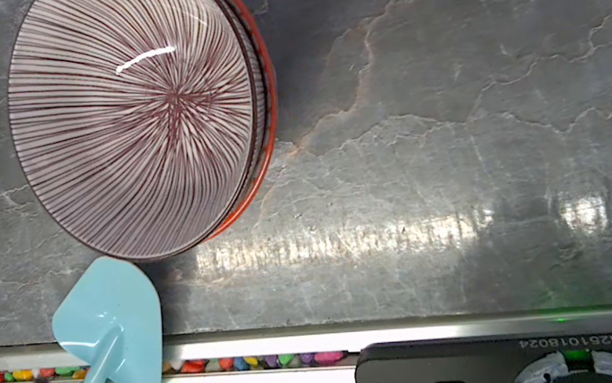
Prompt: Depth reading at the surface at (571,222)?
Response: 238 mm

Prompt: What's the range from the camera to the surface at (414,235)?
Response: 257 mm

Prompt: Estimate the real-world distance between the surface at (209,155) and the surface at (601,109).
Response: 165 mm

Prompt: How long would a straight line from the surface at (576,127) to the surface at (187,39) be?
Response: 165 mm

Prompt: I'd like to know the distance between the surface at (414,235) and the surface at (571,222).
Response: 66 mm

